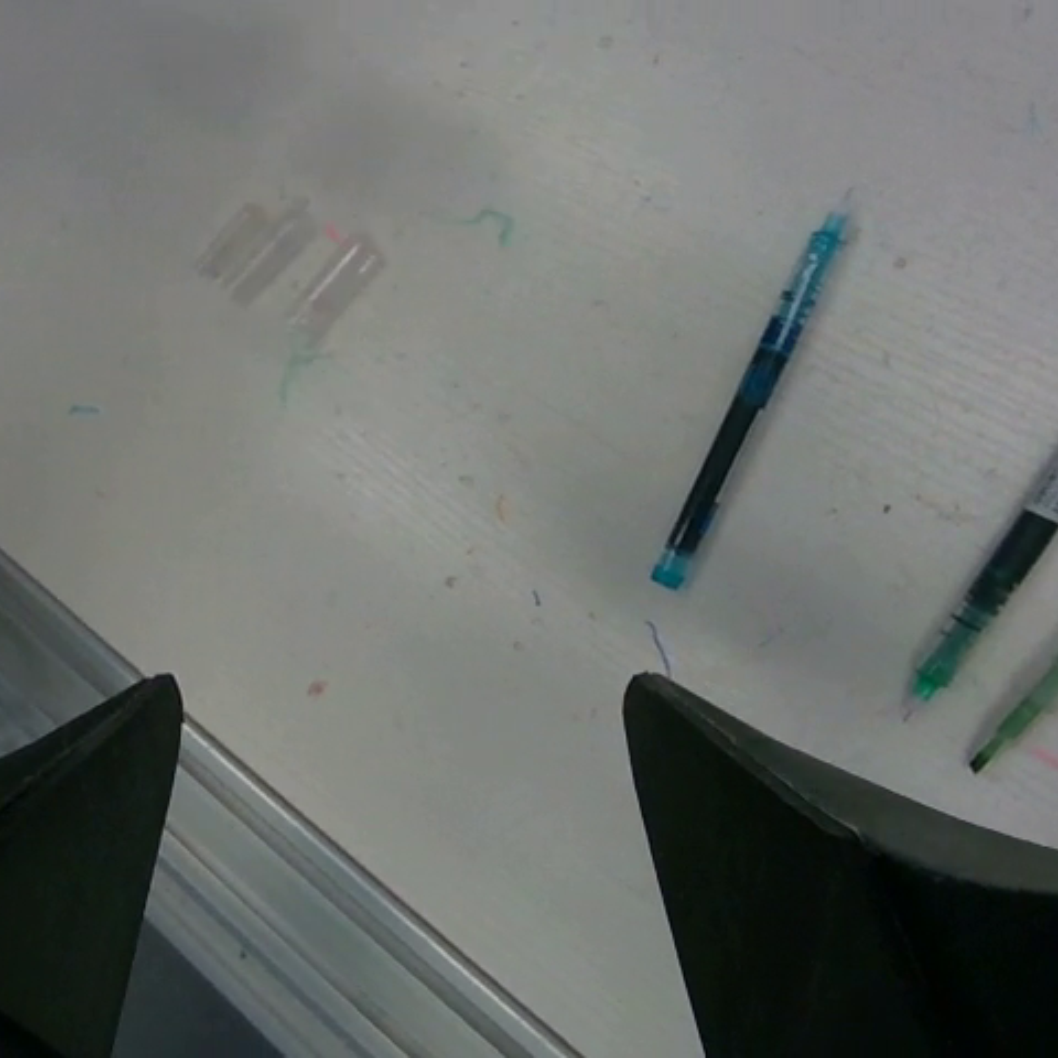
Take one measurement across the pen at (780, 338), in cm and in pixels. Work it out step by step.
Actual size ≈ 12.2 cm
Opposite edges: (663, 586), (847, 197)
Apparent size = sqrt((847 - 663)^2 + (586 - 197)^2) = 430 px
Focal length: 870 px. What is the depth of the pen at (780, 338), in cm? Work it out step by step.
Depth = focal length * actual size / apparent size = 870 * 12.2 / 430 = 24.7 cm
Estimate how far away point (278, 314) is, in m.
0.33
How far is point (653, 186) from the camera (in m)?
0.26
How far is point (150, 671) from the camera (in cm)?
36.9
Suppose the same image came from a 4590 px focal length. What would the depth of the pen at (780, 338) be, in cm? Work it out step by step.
Depth = focal length * actual size / apparent size = 4590 * 12.2 / 430 = 130.2 cm
